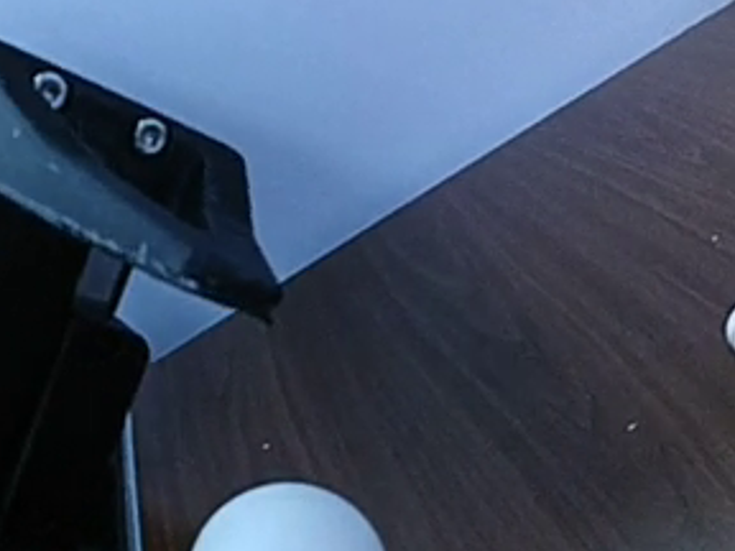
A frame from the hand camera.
If I'm looking through this camera, how far away is the spot at (682, 52), in metres?
Answer:
Roughly 0.728m.
Estimate how far the spot at (358, 302) lies from the spot at (606, 187) in the physical scene. Answer in metres.
Answer:
Approximately 0.205m.
Can you tell how far the spot at (606, 187) is from the camera, in metres?
Answer:
It's about 0.616m away.
Need depth of the spot at (417, 493) from the camera. Answer in metres.
Answer:
0.462m, roughly.
I need to know which is nearer the camera, the spot at (654, 95) or the spot at (11, 498).
Answer:
The closer one is the spot at (11, 498).
please estimate depth for the spot at (358, 302)
Answer in metres.
Answer:
It's 0.661m away.
